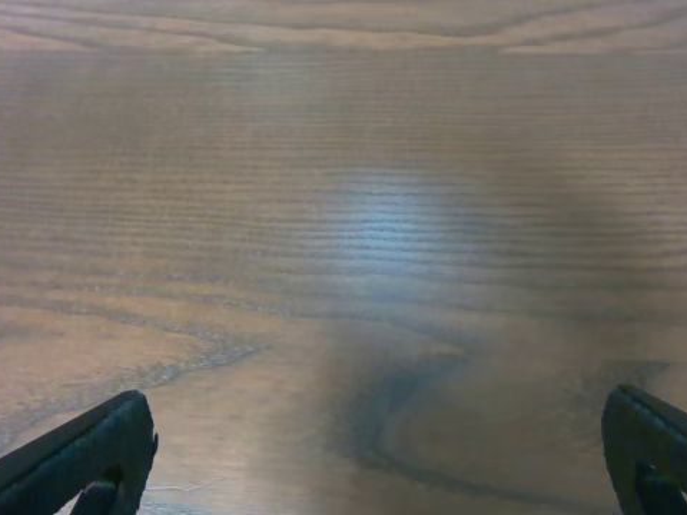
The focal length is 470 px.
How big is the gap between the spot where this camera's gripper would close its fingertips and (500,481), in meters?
0.093

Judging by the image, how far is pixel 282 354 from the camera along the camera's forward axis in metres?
0.188

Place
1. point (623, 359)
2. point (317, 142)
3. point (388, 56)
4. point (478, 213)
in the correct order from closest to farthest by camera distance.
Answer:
1. point (623, 359)
2. point (478, 213)
3. point (317, 142)
4. point (388, 56)

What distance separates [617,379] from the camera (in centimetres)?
17.2

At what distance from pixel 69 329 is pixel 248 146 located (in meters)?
0.118

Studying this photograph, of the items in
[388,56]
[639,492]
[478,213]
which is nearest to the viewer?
[639,492]

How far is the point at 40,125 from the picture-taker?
0.261 metres

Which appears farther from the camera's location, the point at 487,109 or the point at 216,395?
the point at 487,109

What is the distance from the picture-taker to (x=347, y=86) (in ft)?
0.845

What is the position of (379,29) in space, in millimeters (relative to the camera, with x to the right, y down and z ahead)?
(23, -139, 279)

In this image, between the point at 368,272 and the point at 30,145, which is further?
the point at 30,145

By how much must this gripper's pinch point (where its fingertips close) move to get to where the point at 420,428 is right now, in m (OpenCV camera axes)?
(0.024, 0.029, 0.075)

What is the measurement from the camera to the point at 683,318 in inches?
7.11

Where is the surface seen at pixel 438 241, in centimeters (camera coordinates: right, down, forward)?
(4.3, -0.7, 20.7)

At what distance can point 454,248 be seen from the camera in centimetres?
20.5

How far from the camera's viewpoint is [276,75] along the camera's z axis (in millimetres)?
266

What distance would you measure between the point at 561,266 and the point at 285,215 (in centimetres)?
12.6

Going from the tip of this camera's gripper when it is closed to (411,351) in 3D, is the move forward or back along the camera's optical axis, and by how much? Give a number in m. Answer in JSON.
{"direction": "forward", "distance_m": 0.089}

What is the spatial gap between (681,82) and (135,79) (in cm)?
30.7

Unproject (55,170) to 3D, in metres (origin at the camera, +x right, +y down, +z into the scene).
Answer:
(-0.148, -0.045, 0.244)

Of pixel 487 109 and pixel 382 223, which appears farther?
pixel 487 109

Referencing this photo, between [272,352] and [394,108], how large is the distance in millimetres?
144

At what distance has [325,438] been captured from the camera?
171mm

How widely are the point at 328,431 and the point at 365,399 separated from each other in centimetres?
1.8

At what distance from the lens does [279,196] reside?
226mm

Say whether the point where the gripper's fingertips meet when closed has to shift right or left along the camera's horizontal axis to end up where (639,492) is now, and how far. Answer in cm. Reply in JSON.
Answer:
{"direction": "right", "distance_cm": 4.8}

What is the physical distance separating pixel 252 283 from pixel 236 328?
2.1cm
